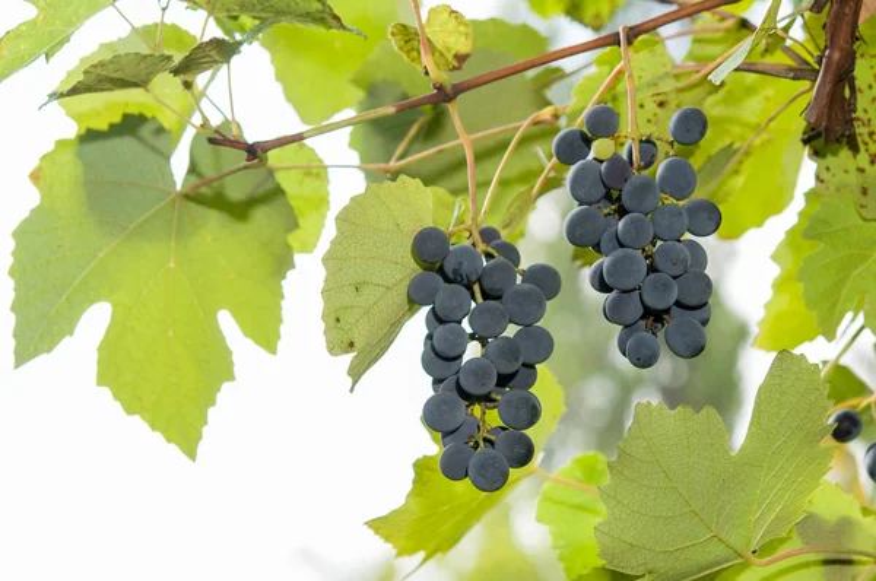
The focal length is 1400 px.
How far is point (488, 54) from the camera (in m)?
0.803
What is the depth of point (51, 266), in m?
0.745
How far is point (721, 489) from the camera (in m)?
0.556
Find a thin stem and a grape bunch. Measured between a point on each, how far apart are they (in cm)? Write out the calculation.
Thin stem: at (470, 170), depth ≈ 58.6 cm
Grape bunch: at (481, 352), depth ≈ 55.6 cm
Offset across the image ≈ 7.5 cm
Depth offset = 58.6 - 55.6 = 3.0 cm
Total distance = √(offset across the image² + depth offset²) = √(7.5² + 3.0²) = 8.1 cm
